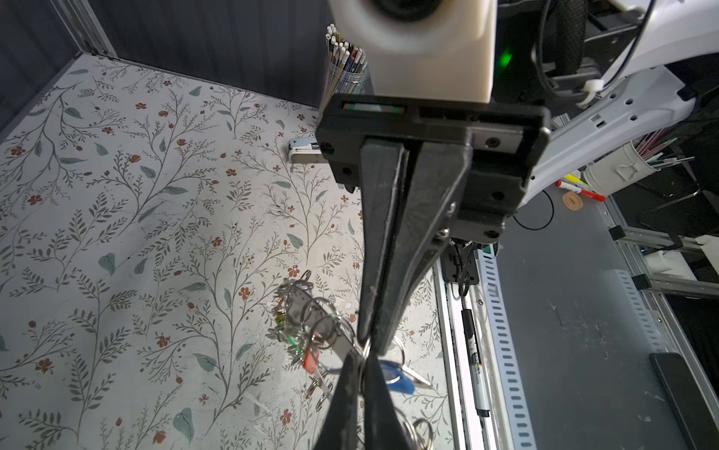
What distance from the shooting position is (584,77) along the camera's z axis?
0.173 m

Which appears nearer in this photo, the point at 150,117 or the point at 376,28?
the point at 376,28

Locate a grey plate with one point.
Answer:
(307, 309)

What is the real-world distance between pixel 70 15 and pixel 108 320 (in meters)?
0.555

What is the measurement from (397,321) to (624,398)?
2.044 feet

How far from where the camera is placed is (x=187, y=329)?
0.337 metres

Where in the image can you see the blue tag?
(400, 384)

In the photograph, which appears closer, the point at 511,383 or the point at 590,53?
the point at 590,53

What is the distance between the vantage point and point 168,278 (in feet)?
1.173

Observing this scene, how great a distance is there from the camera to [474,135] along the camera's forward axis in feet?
0.354

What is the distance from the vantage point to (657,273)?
611 millimetres

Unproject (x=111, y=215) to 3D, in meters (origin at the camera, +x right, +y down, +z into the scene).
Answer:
(-0.370, -0.014, 0.376)

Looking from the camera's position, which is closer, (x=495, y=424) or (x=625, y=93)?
(x=625, y=93)

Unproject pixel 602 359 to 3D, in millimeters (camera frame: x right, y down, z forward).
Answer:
(454, 235, 471)

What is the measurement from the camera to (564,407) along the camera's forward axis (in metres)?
0.414

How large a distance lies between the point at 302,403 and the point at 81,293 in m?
0.316

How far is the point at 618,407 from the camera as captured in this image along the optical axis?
1.436 feet

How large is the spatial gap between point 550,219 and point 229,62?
81.6 centimetres

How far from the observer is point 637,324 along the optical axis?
20.84 inches
